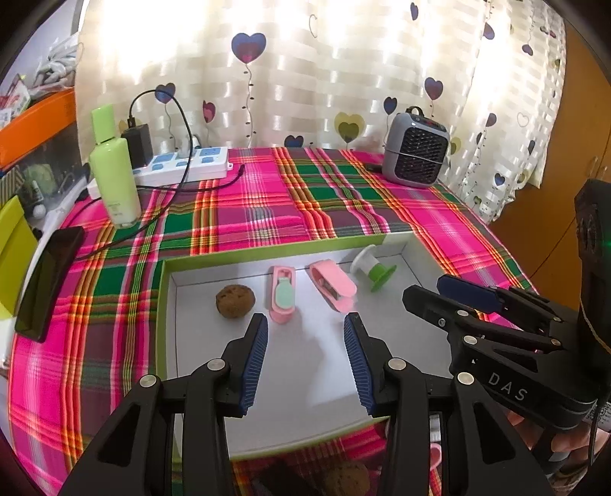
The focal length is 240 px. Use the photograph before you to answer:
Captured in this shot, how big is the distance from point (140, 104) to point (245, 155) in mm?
267

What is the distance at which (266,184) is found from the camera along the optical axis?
0.324 meters

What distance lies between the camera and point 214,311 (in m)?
0.178

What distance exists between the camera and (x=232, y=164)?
35.1 cm

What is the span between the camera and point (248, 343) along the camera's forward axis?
0.296 feet

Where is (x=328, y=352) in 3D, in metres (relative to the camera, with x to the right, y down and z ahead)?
(0.018, 0.071, 0.169)

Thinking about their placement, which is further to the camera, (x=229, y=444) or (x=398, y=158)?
(x=398, y=158)

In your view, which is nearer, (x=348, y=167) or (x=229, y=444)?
(x=229, y=444)

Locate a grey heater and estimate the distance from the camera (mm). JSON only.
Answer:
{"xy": [416, 151], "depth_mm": 333}

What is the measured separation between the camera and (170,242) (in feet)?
0.731

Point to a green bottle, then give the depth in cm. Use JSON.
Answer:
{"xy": [112, 168], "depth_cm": 17.6}

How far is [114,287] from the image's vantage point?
174 millimetres

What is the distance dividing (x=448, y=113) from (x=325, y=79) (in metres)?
0.325

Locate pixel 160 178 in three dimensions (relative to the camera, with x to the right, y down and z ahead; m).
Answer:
(-0.216, -0.121, 0.288)

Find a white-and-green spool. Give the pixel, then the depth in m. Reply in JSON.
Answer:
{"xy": [372, 269], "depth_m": 0.201}

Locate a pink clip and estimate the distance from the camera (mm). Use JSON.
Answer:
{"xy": [332, 290], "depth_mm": 195}

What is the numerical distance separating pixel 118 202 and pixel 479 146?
3.272ft

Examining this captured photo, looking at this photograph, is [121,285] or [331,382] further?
[121,285]

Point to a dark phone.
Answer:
(49,282)

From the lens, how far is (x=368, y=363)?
0.079 m

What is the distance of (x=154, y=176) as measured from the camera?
28.3 centimetres

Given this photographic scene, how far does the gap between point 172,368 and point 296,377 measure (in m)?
0.089

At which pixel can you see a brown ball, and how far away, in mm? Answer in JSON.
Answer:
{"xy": [235, 300], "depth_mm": 165}
